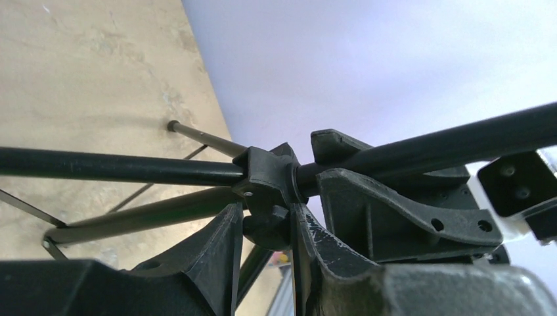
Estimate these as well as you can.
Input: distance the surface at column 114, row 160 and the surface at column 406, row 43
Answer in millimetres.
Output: That's roughly 520 millimetres.
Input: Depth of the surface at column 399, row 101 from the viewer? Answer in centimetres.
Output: The depth is 52.7 centimetres.
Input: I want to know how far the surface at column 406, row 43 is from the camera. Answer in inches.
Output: The camera is 19.7 inches from the surface at column 406, row 43.
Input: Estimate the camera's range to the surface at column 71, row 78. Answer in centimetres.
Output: Roughly 31.5 centimetres.
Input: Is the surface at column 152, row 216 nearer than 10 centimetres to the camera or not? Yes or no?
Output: No.
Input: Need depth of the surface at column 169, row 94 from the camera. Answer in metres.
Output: About 0.460 metres.
